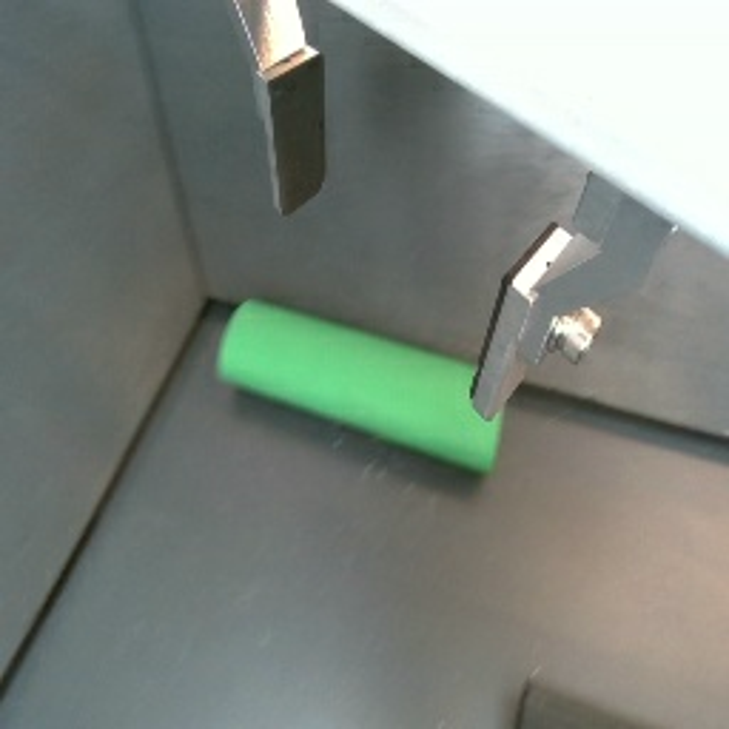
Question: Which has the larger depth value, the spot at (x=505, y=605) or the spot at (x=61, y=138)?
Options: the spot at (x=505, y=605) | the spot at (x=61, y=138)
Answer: the spot at (x=61, y=138)

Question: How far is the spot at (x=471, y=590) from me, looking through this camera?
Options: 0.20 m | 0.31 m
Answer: 0.20 m

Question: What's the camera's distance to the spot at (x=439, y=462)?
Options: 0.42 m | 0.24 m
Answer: 0.24 m

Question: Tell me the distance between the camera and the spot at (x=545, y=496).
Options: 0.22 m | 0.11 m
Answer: 0.22 m

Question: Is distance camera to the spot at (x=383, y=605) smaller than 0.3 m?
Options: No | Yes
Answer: Yes

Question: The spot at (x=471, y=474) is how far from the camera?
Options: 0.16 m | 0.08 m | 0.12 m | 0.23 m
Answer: 0.23 m

